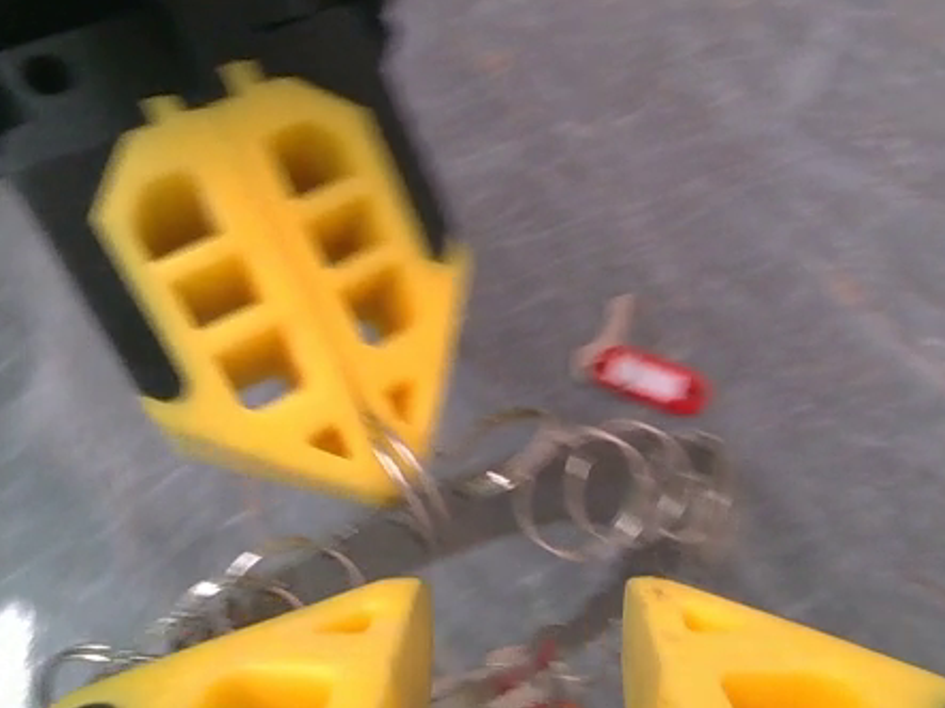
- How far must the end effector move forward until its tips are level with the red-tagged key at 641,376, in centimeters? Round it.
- 23 centimeters from the fingertips.
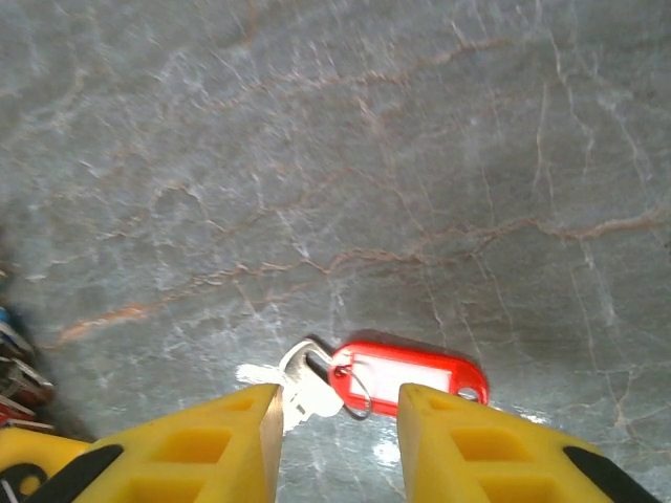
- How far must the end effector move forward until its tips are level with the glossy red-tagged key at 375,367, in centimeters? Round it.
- 3 centimeters from the fingertips.
